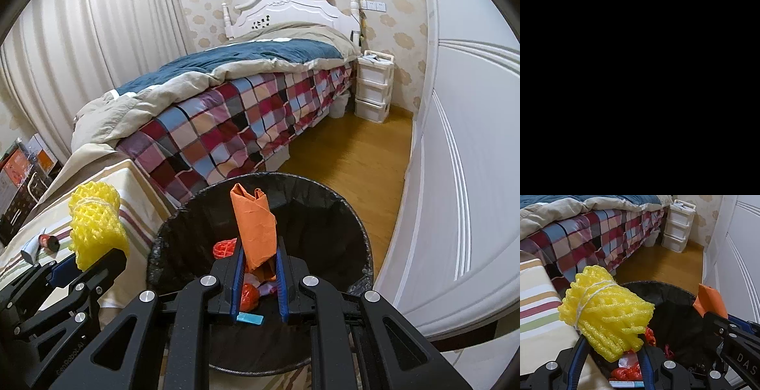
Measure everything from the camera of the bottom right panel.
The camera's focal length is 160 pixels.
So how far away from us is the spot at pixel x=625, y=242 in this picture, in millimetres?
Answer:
903
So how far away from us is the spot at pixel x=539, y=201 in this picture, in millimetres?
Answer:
379
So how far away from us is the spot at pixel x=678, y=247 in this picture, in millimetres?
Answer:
1720
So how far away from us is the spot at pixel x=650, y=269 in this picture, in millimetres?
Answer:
1396
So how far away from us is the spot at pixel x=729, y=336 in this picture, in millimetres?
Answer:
100
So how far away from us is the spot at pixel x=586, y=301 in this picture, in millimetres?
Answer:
97
